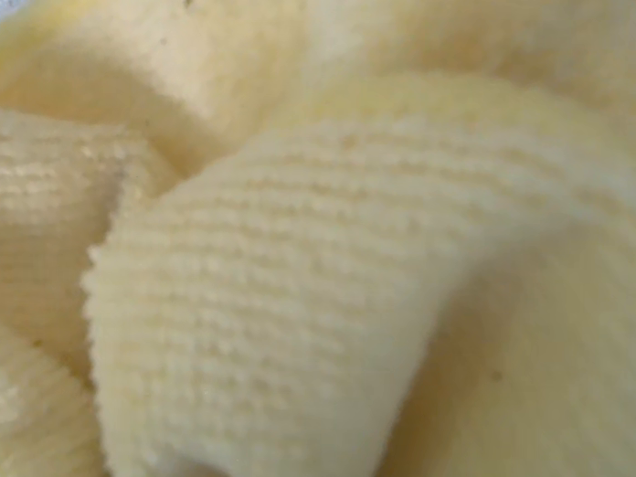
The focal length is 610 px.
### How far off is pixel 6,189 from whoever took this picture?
2.7 inches

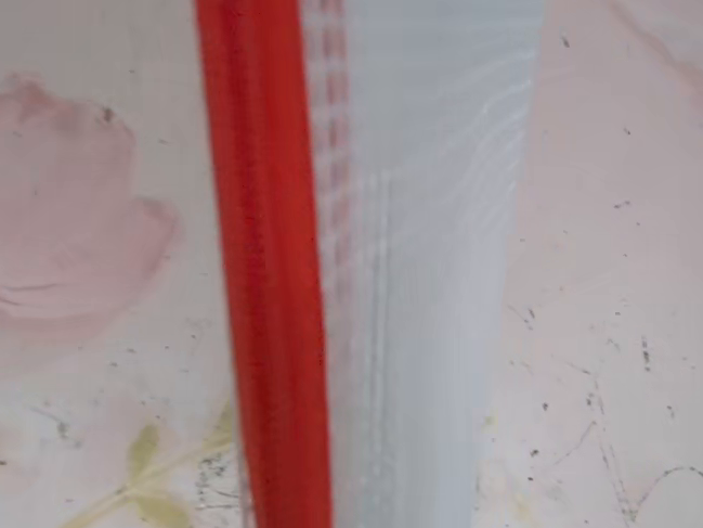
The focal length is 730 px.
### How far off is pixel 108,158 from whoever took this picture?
13.8 inches

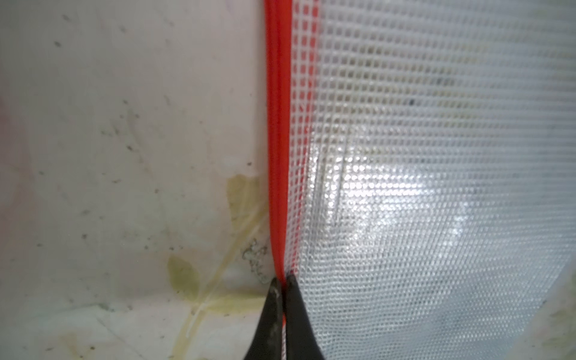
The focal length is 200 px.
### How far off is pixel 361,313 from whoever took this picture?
4.2 inches

